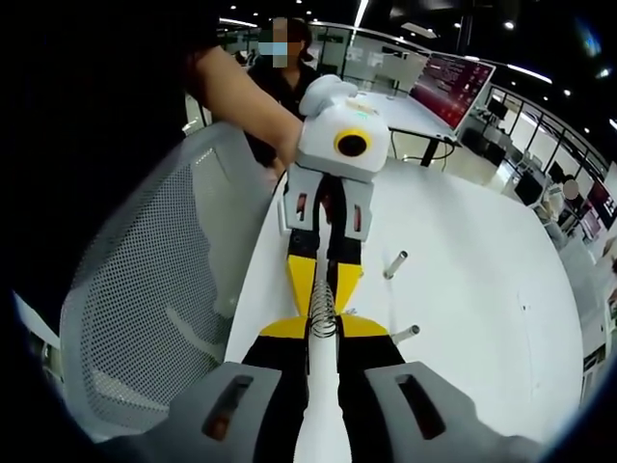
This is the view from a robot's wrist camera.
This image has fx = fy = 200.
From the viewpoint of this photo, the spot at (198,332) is 200 mm away.
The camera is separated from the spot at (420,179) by 515 mm.
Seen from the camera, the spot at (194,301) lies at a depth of 207 mm.
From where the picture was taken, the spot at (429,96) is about 473 mm away.
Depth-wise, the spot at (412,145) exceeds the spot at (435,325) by 2448 mm.
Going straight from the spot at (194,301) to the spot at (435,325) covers 333 mm.
